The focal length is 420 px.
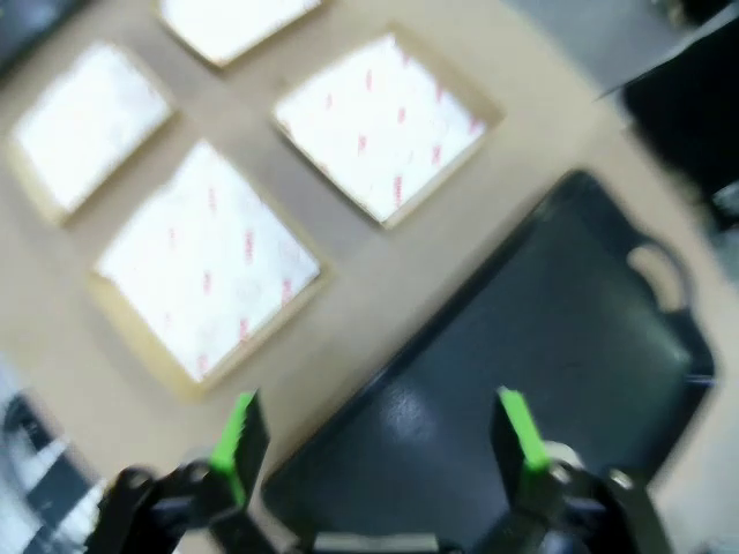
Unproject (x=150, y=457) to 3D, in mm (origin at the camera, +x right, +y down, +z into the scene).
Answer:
(-177, 137, 285)

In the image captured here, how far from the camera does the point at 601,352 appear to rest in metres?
0.33

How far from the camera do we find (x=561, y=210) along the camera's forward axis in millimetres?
340

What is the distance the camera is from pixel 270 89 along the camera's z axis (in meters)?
0.32

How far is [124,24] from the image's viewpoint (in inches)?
12.24

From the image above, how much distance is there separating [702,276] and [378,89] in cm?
40.1

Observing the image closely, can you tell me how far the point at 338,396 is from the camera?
307 millimetres

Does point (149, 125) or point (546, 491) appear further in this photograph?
point (149, 125)

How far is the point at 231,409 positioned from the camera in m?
0.30

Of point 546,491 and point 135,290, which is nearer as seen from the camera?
point 546,491

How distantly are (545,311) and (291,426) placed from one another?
8.83 inches

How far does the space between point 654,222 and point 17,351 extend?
0.63m

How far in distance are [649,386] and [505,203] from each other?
230 mm

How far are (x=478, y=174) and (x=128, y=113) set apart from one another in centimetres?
31.0

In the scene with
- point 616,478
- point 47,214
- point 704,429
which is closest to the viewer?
point 616,478

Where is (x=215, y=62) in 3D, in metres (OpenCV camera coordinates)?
(-0.138, -0.199, 0.318)

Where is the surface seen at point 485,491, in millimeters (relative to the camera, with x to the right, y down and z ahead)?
(95, 169, 310)

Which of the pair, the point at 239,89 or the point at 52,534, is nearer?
the point at 239,89

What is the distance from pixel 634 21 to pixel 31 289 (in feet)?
5.91

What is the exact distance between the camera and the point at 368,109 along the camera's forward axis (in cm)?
33.0

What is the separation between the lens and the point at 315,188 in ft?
1.05

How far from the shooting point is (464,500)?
307 mm

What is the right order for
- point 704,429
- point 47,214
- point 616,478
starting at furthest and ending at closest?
point 704,429 > point 47,214 > point 616,478
